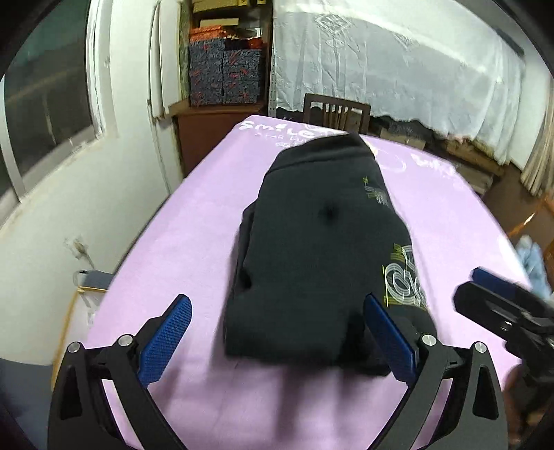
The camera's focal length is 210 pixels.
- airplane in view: 0
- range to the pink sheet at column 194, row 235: 0.285 m
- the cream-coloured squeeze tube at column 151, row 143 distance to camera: not visible
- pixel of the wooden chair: column 336, row 113
